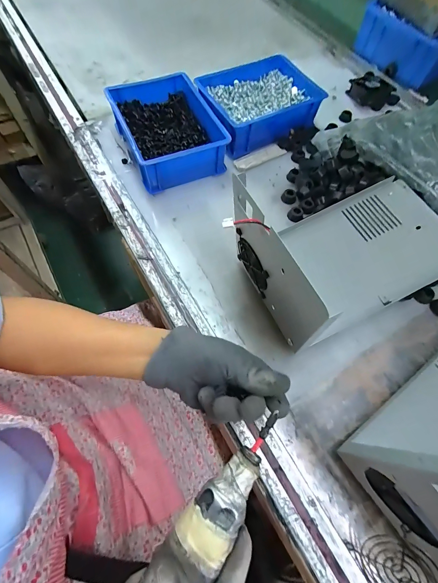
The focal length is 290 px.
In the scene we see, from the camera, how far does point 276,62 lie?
0.55m

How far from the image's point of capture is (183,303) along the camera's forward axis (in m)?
0.38

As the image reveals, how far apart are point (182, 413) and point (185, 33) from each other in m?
1.09

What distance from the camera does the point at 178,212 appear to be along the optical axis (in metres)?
0.45

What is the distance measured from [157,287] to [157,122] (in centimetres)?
31.8

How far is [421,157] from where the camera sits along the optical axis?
41.6cm

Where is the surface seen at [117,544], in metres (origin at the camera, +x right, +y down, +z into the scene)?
(-0.107, 0.266, 0.300)

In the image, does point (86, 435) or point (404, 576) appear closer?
point (404, 576)

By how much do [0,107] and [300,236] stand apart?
45.90 inches

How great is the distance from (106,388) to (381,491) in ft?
1.13

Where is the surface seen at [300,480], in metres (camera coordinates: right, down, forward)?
(0.085, 0.199, 0.301)

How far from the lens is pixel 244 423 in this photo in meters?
0.32

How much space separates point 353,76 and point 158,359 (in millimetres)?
716

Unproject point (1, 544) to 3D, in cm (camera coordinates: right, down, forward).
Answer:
(-11.9, 13.9, 15.7)

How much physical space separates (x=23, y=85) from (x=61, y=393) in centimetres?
148.8

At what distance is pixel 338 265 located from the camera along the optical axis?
0.38 m

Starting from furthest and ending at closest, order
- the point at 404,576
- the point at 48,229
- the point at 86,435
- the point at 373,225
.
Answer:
the point at 48,229, the point at 373,225, the point at 86,435, the point at 404,576

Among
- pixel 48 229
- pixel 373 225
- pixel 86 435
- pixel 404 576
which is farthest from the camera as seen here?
pixel 48 229

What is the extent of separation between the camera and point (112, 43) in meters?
0.85

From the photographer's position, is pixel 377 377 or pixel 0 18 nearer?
pixel 377 377

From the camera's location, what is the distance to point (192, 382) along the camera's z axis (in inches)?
10.84

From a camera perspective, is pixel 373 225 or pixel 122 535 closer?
pixel 122 535

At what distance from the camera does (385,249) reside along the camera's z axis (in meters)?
0.39
